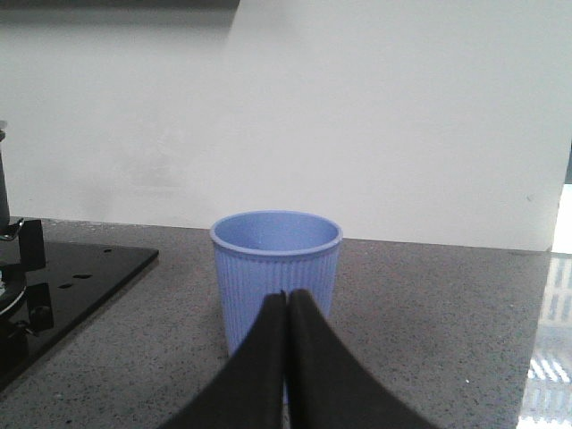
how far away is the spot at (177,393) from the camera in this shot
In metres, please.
0.278 m
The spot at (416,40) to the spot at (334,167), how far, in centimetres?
16.8 cm
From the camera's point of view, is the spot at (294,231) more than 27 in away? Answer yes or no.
no
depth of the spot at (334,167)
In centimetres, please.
54.1 cm
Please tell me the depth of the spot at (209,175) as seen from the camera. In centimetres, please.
56.7 cm
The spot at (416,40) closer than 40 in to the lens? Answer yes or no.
yes
